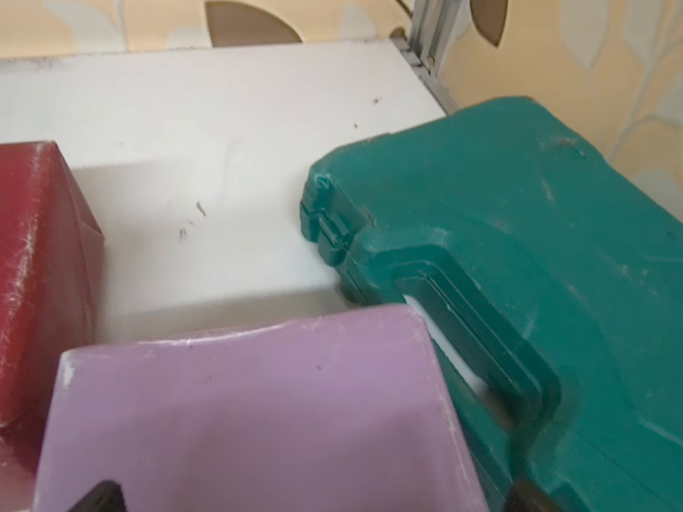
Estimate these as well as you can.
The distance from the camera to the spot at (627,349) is 8.4 in.
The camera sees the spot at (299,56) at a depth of 17.9 in.
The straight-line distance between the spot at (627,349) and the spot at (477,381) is 2.7 in.
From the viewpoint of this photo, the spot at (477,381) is 9.5 in away.
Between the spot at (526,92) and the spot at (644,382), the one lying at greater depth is the spot at (526,92).
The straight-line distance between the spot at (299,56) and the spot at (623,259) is 13.7 in.
